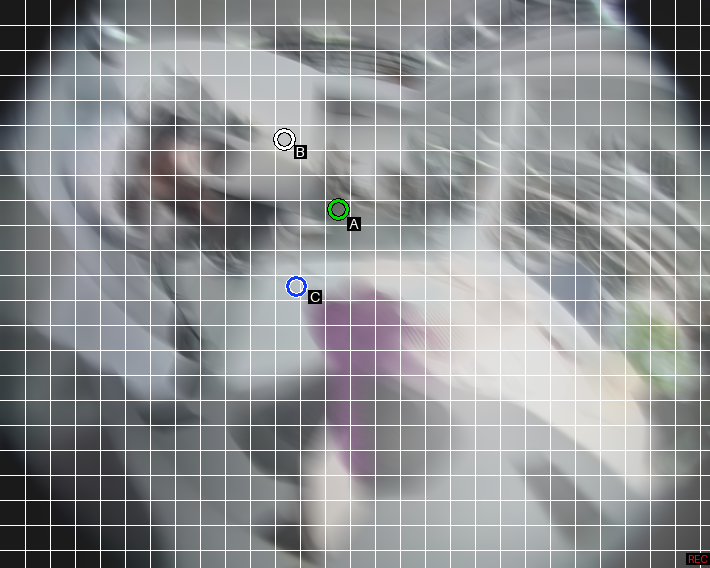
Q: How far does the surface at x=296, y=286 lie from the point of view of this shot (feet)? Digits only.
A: 0.8
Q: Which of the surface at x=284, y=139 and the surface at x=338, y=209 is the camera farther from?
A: surface at x=338, y=209
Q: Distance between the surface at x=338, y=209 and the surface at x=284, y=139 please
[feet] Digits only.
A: 7.3
